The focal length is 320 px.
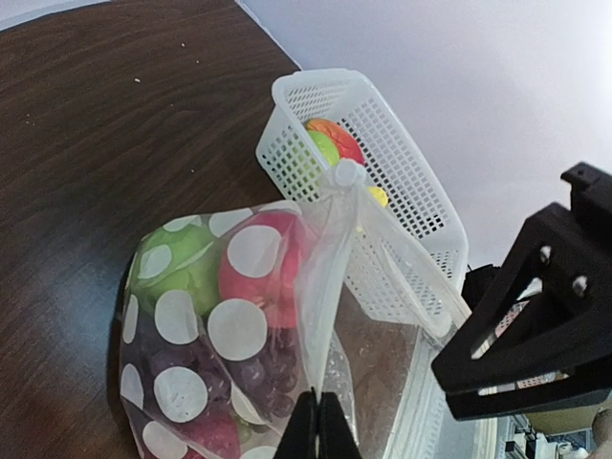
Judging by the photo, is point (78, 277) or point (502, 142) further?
point (502, 142)

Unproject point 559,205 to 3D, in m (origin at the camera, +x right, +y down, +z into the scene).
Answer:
(0.106, -0.015, 0.111)

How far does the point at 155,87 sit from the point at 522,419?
1.11m

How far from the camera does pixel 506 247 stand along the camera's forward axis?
2.100 ft

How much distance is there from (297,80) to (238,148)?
11.1 cm

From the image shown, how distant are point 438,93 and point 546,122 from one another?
215 mm

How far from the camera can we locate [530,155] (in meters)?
0.51

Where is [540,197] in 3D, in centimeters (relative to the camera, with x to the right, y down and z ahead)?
(46.3, -8.5, 54.4)

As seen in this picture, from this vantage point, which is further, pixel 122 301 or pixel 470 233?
pixel 470 233

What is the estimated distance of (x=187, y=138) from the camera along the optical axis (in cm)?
33.1

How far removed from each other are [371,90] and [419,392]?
0.48 m

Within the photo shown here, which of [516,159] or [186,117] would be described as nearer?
[186,117]

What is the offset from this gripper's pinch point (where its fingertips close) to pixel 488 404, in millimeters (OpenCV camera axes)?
(72, 16, 17)

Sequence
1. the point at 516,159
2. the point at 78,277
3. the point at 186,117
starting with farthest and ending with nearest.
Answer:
1. the point at 516,159
2. the point at 186,117
3. the point at 78,277

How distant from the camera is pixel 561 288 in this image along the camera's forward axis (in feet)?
0.32

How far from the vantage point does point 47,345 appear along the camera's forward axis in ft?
0.57

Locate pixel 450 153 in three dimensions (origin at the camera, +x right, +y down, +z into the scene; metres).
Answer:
(0.267, -0.167, 0.576)

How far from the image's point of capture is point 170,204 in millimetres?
292

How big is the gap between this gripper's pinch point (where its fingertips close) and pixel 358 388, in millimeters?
311

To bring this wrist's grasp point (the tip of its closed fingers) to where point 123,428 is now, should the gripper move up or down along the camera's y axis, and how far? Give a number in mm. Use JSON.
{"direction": "down", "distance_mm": 94}

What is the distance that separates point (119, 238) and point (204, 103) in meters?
0.21

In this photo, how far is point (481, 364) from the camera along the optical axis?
9.6cm

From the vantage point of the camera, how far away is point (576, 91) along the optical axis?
0.40m

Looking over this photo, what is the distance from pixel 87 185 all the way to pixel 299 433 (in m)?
0.28

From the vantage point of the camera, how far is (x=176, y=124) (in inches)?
12.82

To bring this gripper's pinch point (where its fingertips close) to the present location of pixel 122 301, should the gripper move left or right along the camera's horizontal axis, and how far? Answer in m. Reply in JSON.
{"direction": "left", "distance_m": 0.158}

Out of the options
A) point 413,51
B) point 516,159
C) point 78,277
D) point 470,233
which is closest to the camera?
point 78,277
